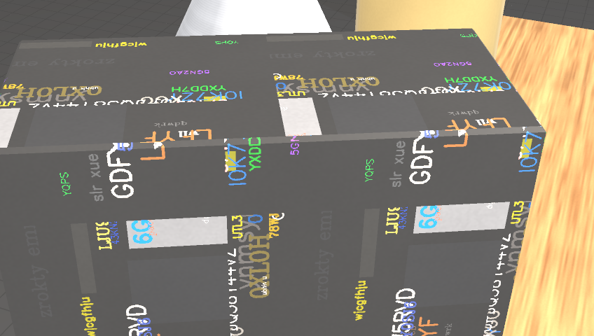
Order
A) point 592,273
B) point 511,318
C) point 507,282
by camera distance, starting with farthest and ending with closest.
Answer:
point 592,273
point 511,318
point 507,282

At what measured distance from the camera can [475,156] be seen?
0.478 feet

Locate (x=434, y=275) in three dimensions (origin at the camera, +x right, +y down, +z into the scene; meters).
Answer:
(0.027, 0.021, 0.160)

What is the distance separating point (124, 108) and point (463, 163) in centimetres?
6.1

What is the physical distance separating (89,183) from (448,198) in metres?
0.063

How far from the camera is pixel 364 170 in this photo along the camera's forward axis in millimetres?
145

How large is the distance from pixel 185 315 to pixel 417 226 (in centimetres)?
4.7

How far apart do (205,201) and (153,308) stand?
2.6 cm

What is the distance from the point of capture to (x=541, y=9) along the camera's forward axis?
2.396 meters

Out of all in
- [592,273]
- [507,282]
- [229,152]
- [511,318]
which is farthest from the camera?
[592,273]

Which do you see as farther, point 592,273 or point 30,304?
point 592,273

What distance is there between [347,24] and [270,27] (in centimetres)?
211.1

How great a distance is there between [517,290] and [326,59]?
22.9 centimetres

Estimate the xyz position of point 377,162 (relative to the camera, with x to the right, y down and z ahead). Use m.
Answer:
(0.014, -0.001, 0.144)

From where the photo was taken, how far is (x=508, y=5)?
2414 millimetres

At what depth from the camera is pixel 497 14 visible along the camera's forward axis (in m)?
0.275

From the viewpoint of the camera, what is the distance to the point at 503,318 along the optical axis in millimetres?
168

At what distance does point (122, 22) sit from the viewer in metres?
2.254

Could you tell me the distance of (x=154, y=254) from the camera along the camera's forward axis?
14.9 cm

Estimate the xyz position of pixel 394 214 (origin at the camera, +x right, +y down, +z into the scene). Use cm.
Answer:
(1.8, 0.8, 15.1)

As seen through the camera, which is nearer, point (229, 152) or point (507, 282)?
point (229, 152)

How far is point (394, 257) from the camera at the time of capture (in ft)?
0.512
